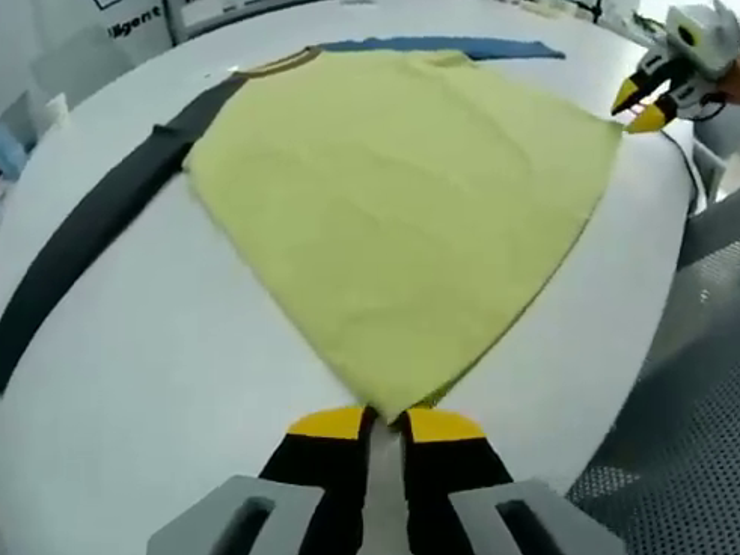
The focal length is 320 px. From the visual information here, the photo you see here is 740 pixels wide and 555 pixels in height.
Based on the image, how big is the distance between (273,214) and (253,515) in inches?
6.42

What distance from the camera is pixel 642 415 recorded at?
0.107 metres

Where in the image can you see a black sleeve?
[86, 257]

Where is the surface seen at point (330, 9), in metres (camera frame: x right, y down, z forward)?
(-0.126, -0.735, 0.654)

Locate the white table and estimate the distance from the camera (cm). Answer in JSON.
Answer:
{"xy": [162, 371], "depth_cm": 13.6}

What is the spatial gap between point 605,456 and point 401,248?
0.498ft

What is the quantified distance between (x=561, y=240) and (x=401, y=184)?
0.347ft

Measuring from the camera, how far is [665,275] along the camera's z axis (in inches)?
5.94

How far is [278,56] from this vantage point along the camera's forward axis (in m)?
0.386

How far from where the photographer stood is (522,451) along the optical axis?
0.365 ft

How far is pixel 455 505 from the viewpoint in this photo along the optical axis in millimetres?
56

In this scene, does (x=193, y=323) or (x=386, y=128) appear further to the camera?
(x=386, y=128)

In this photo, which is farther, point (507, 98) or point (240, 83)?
point (240, 83)

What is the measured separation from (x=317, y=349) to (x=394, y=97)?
239 mm

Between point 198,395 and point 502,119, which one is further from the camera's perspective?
point 502,119

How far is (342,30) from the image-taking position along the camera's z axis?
460 millimetres

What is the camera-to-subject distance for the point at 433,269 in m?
0.160

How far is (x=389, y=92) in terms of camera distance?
271 millimetres

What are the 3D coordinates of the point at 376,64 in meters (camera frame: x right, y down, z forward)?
(0.003, -0.253, 0.322)
